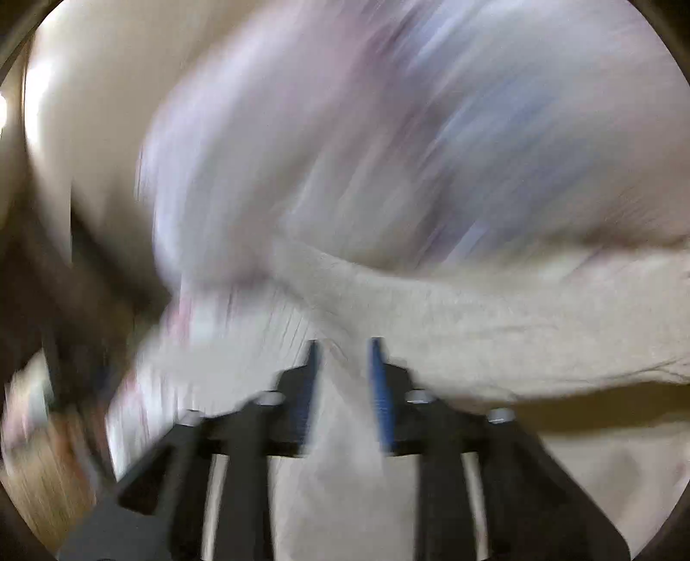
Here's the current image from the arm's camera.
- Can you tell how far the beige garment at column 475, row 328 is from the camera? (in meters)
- About 0.213 meters.
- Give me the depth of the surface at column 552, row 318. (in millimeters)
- About 182 millimeters.
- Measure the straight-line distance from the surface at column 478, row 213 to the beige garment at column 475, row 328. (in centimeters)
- About 11.6 centimeters.
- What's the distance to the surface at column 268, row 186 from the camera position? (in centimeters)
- About 26.5 centimeters.
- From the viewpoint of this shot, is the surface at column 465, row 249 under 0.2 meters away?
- No.
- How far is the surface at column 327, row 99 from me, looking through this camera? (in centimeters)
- About 20.4 centimeters.
